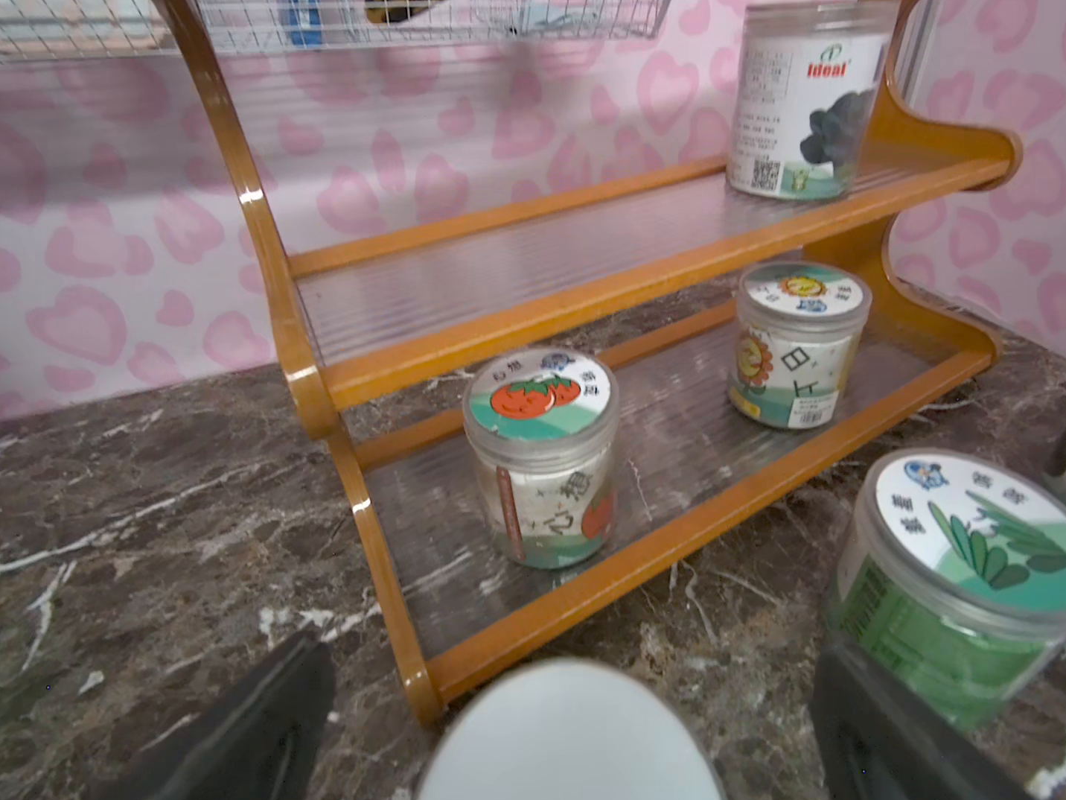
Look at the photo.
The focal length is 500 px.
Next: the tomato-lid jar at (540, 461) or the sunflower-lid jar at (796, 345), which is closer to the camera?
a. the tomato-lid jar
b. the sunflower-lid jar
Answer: a. the tomato-lid jar
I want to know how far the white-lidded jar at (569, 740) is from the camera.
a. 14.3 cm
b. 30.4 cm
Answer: a. 14.3 cm
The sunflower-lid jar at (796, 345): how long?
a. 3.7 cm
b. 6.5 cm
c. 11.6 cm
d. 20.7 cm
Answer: c. 11.6 cm
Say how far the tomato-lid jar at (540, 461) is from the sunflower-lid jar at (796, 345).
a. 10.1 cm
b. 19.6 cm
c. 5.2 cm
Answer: b. 19.6 cm
